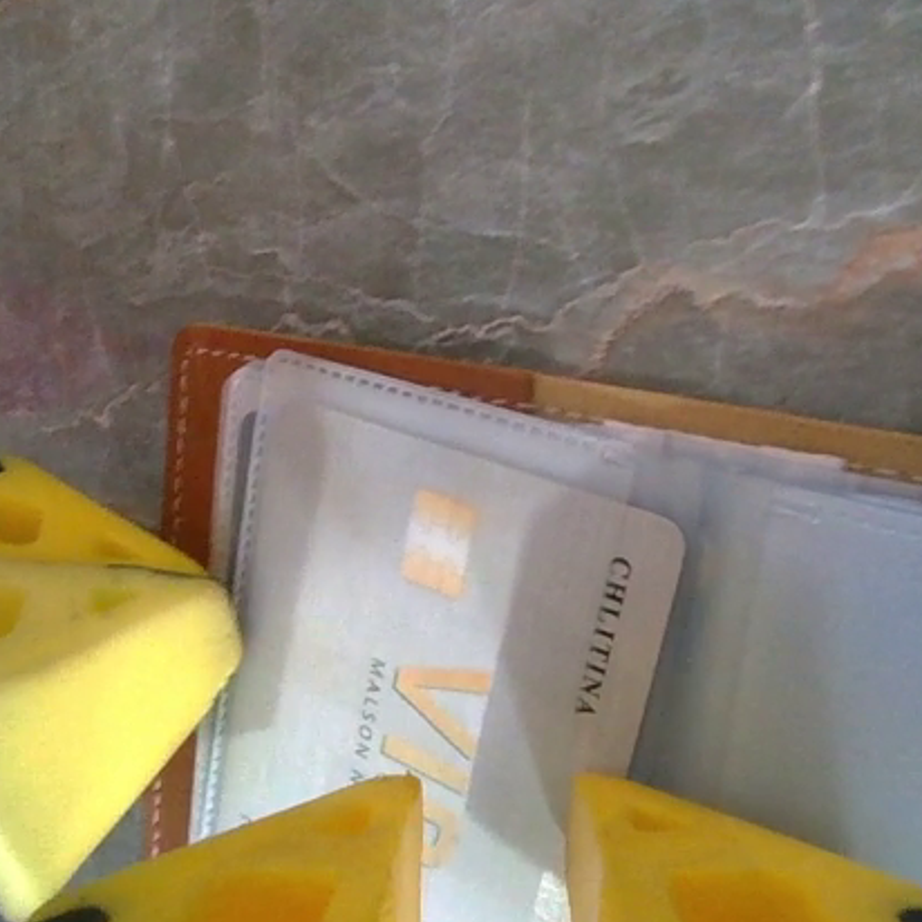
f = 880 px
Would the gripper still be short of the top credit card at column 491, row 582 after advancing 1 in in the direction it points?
No.
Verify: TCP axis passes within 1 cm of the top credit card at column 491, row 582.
No.
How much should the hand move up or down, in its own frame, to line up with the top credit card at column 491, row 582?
Up: 0.8 in.
